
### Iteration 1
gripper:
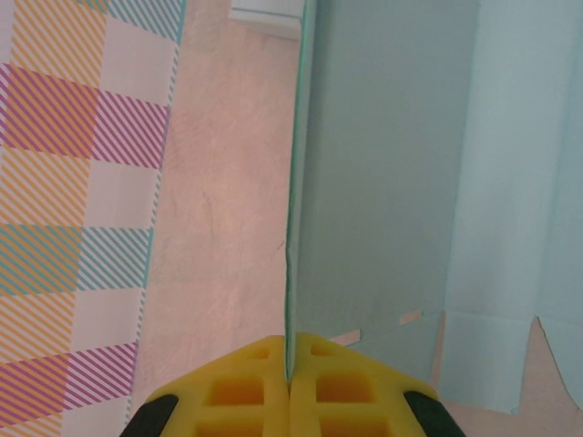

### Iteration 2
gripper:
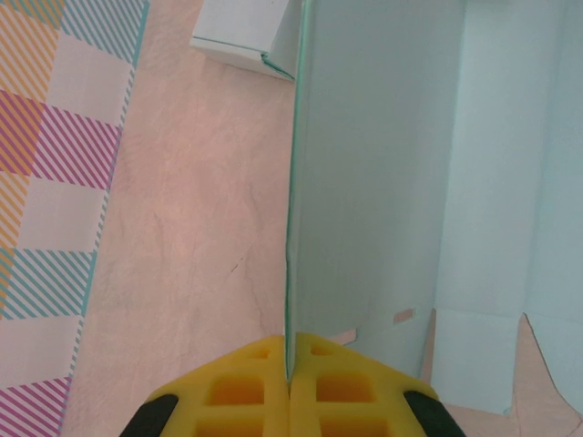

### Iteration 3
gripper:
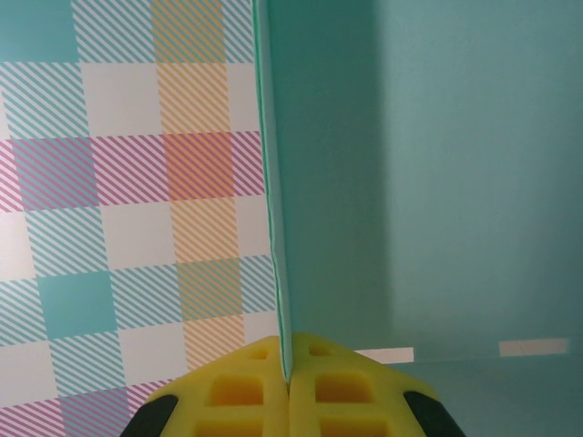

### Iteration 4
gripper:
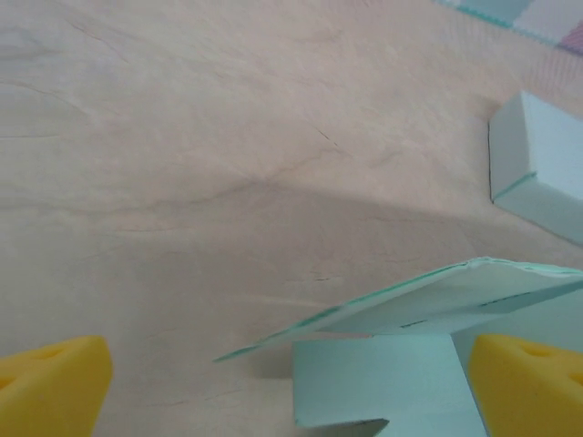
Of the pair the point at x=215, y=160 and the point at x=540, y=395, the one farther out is the point at x=215, y=160.
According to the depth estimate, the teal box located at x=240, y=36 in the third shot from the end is 25.8 centimetres from the camera.
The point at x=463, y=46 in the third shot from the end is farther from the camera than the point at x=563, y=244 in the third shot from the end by 2.9 centimetres.
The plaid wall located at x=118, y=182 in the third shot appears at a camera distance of 46.0 centimetres.
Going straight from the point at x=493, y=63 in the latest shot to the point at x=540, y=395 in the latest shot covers 44.5 centimetres.
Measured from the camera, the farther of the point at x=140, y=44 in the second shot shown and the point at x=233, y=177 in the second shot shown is the point at x=140, y=44 in the second shot shown.
